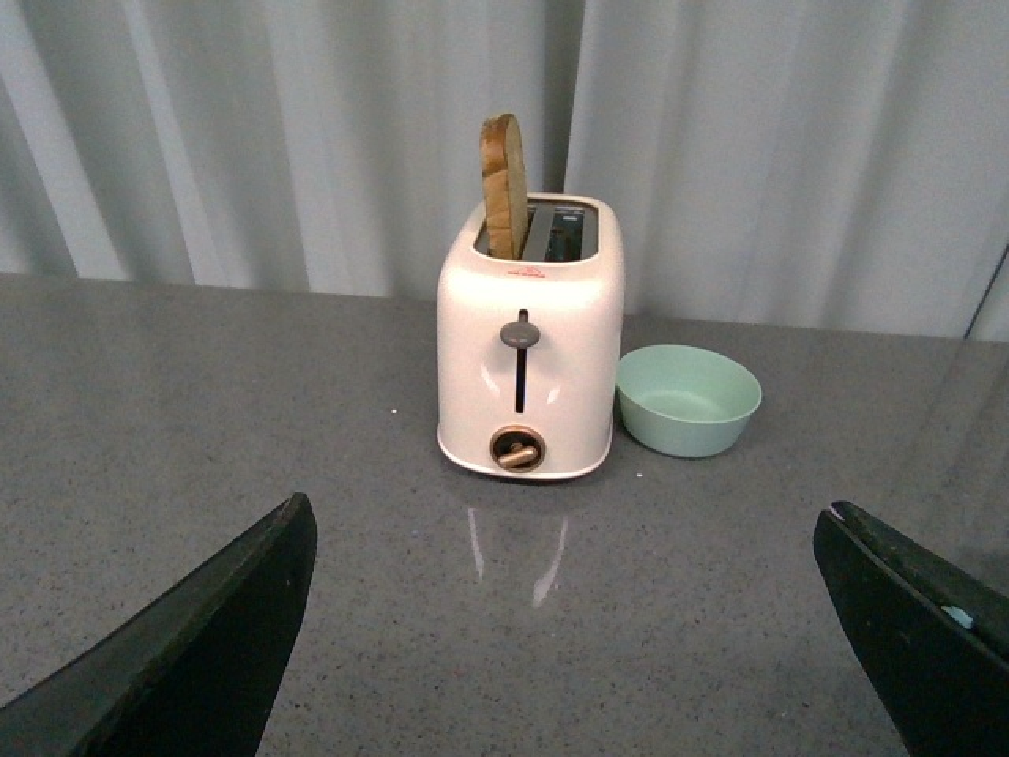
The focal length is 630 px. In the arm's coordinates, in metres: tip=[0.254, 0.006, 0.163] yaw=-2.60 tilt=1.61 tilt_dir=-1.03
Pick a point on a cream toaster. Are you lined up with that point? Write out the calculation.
Cream toaster: at (530, 324)
Where the gripper would land, going straight down: below the picture
Error right in the picture ≈ 0.010 m
Error up in the picture ≈ 0.271 m
Picture right, in the arm's axes = (cos(yaw), sin(yaw)) = (cos(-2.60), sin(-2.60)) = (-0.857, -0.516)
Picture up, in the arm's axes = (-sin(yaw), cos(yaw)) = (0.516, -0.857)
Move = error right × picture right + error up × picture up = 0.010 × (-0.857, -0.516) + 0.271 × (0.516, -0.857) = (0.131, -0.237) m
Goal = tip + move = (0.254, 0.006) + (0.131, -0.237) = (0.385, -0.231) m
Distance to move = √(0.131² + (-0.237)²) = 0.271 m
Lined up (within 0.02 m)? 0.271 ≥ 0.02, so no
